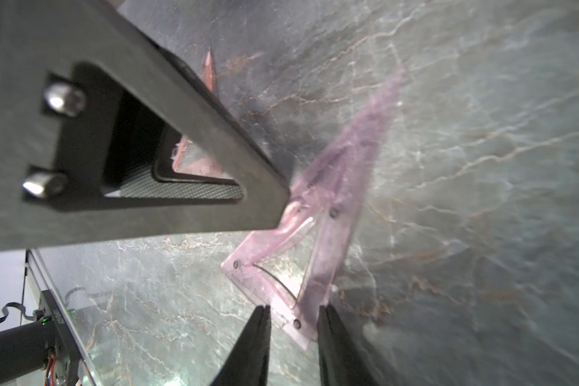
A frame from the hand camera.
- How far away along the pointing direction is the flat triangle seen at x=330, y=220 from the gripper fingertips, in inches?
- 0.8 inches
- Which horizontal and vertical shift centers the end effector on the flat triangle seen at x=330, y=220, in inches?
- right 0.7 inches, up 1.3 inches
